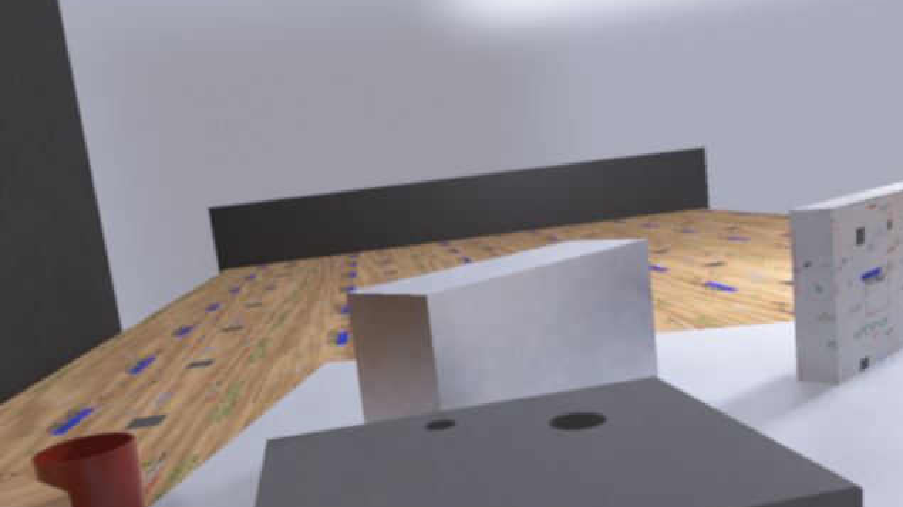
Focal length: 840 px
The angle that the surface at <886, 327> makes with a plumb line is 0°.
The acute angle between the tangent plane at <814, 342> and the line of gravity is 0°.
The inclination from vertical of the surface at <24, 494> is 89°.
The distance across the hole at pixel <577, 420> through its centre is 1.8 centimeters.
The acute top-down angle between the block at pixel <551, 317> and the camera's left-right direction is 45°.
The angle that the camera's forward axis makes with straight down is 85°.
